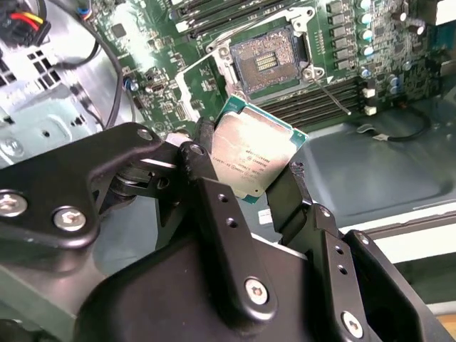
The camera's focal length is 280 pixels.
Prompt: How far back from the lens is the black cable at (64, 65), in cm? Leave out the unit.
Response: 28.8

